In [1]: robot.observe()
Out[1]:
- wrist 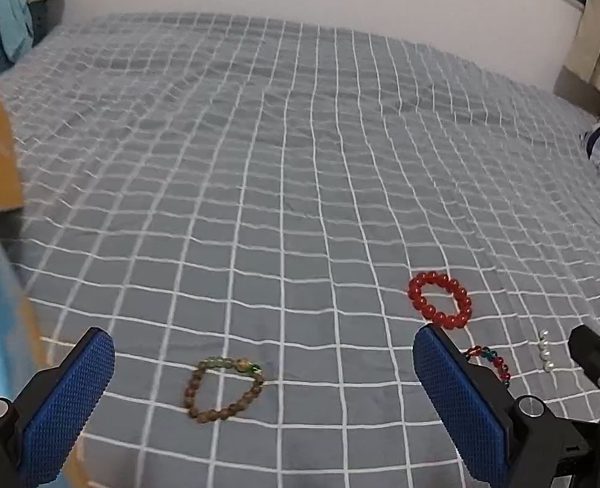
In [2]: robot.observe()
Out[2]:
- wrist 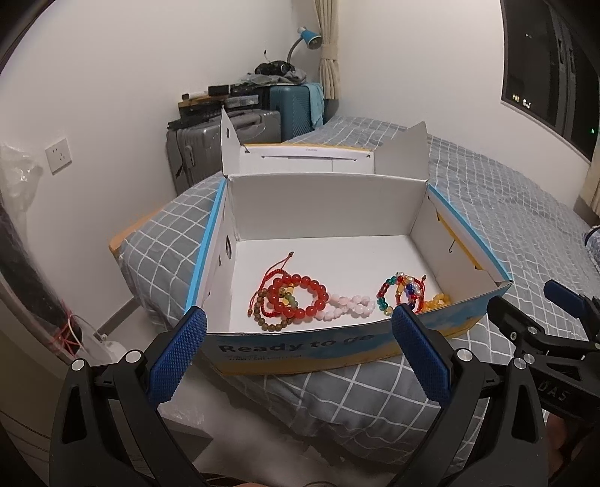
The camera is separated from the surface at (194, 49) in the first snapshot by 79.1 centimeters.
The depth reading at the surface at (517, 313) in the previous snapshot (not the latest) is 37.4 centimeters.
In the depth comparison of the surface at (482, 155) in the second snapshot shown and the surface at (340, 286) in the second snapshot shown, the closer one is the surface at (340, 286) in the second snapshot shown.
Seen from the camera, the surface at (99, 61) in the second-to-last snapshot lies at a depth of 72.4 centimeters.
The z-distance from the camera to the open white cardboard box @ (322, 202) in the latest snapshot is 35.3 centimeters.
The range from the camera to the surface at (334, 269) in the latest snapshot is 34.4 centimeters.
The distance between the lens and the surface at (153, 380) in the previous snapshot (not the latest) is 25.7 centimeters.
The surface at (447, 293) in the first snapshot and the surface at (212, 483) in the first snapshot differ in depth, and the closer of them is the surface at (212, 483) in the first snapshot.
